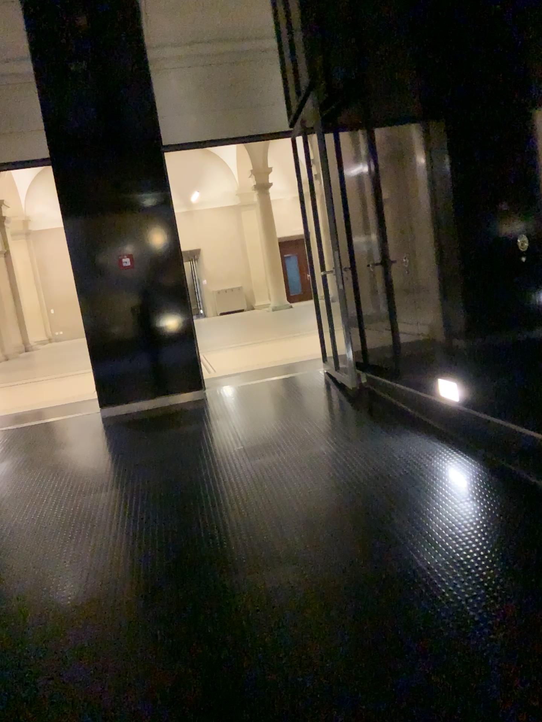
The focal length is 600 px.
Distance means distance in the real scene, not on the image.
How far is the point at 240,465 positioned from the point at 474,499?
1481 millimetres

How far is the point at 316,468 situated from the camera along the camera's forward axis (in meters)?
3.69

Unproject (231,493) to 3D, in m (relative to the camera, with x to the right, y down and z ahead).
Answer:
(-0.23, 0.83, 3.54)

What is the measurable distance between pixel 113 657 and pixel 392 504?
1539mm

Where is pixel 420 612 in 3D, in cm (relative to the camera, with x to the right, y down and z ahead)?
(56, 96, 224)

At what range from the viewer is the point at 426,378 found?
4074 millimetres

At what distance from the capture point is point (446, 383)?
3.97 metres

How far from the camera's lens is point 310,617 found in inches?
90.6

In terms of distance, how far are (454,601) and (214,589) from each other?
99 cm

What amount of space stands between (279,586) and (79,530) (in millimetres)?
1329

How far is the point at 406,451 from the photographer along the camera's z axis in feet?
12.4

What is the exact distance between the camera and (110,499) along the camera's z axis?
3678 millimetres

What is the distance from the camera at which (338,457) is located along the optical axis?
3809 millimetres

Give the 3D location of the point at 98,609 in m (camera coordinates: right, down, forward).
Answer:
(-0.74, 1.10, 2.59)

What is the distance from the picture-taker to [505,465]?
11.4ft

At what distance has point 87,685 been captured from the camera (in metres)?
2.11
